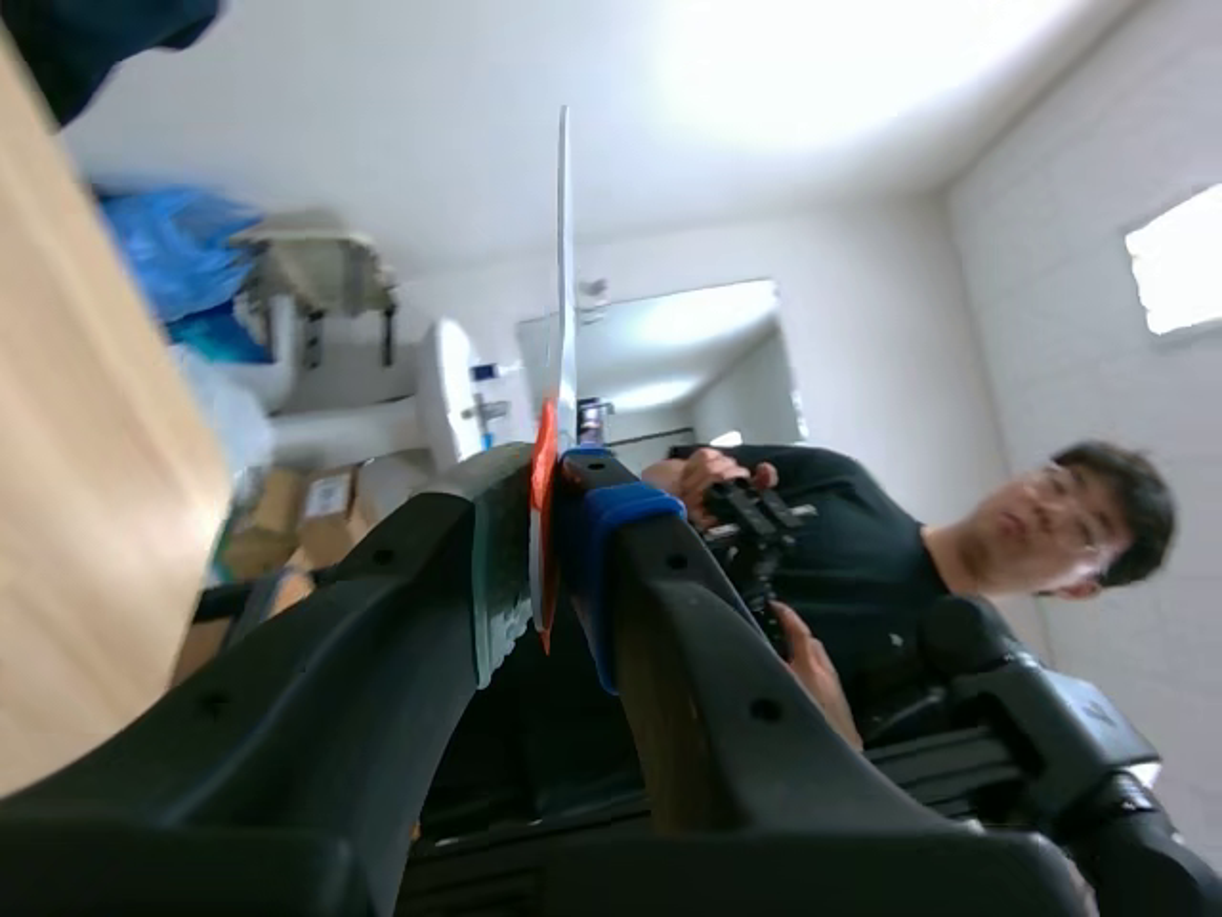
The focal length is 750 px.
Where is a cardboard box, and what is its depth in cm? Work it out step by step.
Pixel: (337, 516)
Endpoints: (298, 527), (365, 505)
Span in pixels = sqrt((365 - 298)^2 + (527 - 505)^2) = 71 px
Actual span ≈ 18.8 cm
Distance from the camera = focal length * actual span / span in pixels = 750 * 18.8 / 71 = 198.6 cm
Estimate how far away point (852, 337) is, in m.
2.314
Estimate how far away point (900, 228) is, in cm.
232.8
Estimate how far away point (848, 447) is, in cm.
229.9
